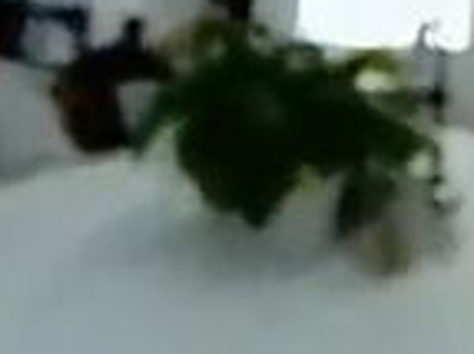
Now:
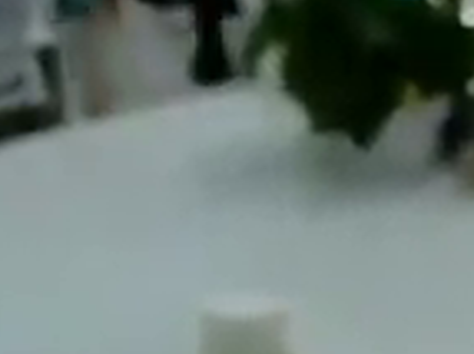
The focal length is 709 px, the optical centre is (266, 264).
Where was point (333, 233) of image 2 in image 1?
[225, 318]
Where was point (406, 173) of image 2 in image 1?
[300, 253]
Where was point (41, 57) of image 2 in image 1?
out of view
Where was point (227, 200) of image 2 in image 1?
[118, 280]
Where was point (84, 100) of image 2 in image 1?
out of view
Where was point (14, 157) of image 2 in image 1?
out of view
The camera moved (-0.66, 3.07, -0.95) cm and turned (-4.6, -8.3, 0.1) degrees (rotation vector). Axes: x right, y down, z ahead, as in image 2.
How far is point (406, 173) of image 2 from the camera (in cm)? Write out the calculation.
In image 1: (300, 253)
Lens distortion: small
Corrected for the turn = (300, 253) rotated by (4.6, 8.3, -0.1) degrees = (405, 195)
Parallax in y = 195 - 173 = 22 px
Pixels from centre = 195 - 264 = -69 px
Depth = (focal length · move down - pixels from centre · move ahead) / parallax = (709 · 3.07 - (-69) · (-0.95)) / 22 = (2176.63 - 65.55) / 22 = 2111.08 / 22 = 96.0 cm
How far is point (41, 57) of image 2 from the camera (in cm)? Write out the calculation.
In image 1: out of view, so can't triangulate
Estimated depth ≈ 285.3 cm
